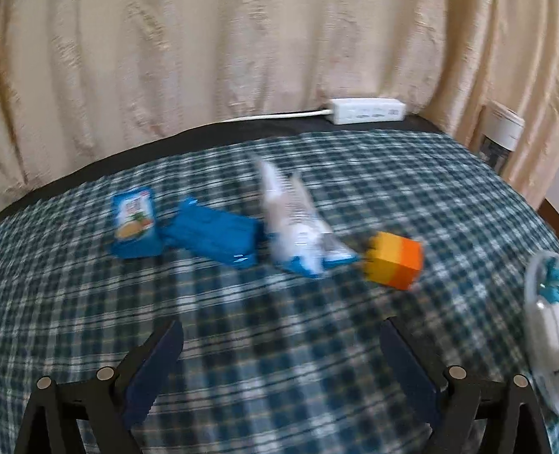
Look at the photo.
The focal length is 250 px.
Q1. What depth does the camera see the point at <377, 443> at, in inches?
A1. It's about 4.4 inches away.

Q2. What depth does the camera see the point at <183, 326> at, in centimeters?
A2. Looks like 17.5 centimeters.

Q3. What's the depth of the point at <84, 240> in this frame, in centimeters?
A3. 24.0 centimeters.

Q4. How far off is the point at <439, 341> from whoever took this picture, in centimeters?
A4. The point at <439, 341> sits about 16.0 centimeters away.

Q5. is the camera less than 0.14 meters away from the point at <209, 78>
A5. no

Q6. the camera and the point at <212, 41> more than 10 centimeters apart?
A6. yes

